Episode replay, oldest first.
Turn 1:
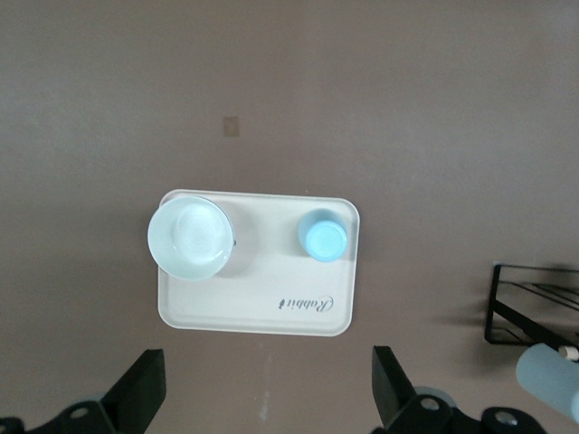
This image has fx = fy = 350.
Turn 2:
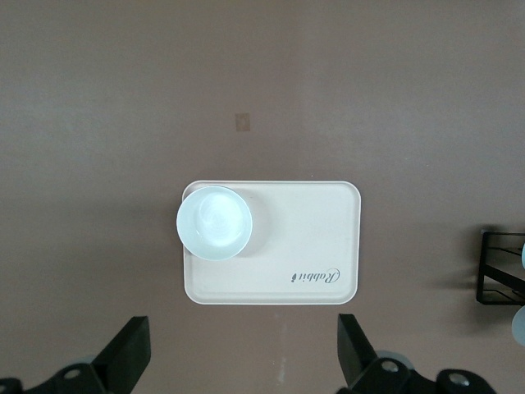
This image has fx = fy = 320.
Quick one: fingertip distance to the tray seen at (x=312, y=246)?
408 millimetres
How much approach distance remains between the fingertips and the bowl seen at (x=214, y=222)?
378 millimetres
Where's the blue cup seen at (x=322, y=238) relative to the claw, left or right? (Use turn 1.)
right
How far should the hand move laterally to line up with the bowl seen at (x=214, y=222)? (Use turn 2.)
left by 76 millimetres
